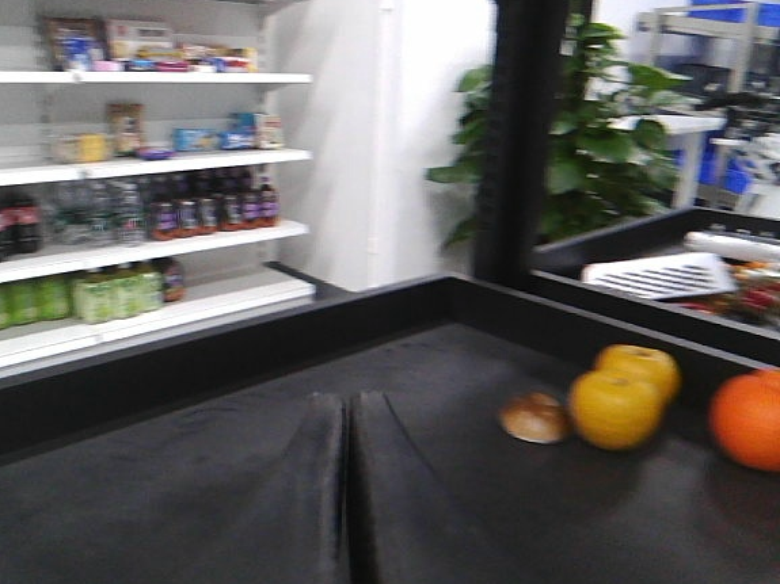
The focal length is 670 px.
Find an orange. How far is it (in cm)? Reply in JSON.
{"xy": [745, 404], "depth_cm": 63.9}
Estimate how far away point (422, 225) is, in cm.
273.6
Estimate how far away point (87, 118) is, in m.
2.489
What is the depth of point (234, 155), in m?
2.607
